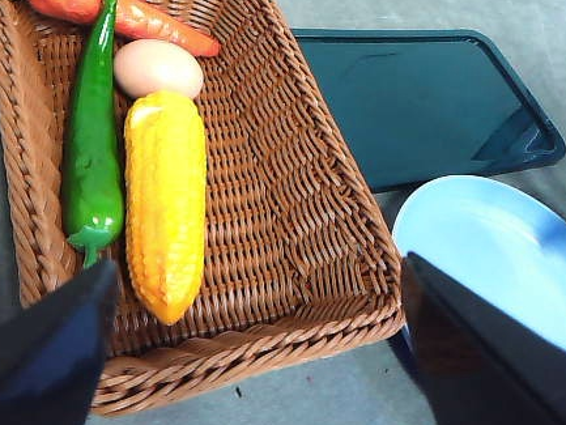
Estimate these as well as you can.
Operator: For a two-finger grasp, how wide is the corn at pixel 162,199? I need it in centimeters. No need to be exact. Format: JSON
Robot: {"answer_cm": 4}
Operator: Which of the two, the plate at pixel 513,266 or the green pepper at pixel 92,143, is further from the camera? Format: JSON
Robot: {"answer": "plate"}
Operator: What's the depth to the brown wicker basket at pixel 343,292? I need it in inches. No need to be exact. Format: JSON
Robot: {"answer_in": 14}
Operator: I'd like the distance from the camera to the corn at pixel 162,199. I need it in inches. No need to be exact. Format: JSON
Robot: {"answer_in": 13}
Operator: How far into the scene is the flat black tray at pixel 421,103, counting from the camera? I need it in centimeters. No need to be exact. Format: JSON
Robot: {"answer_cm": 54}
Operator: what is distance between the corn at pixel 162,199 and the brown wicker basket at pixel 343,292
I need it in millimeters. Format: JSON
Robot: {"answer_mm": 119}
